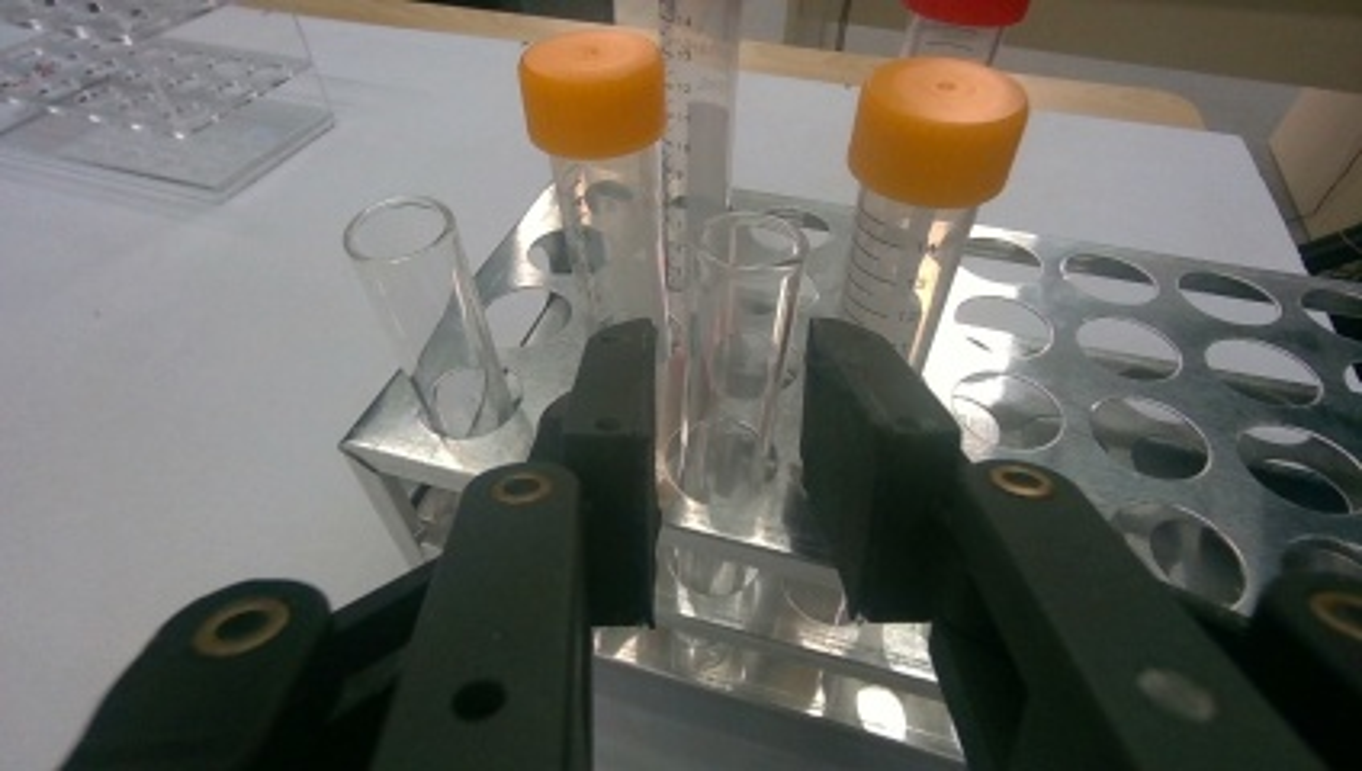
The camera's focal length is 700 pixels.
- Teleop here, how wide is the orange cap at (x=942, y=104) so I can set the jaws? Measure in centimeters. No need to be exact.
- 2 cm
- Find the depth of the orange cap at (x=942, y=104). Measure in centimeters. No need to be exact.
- 8 cm
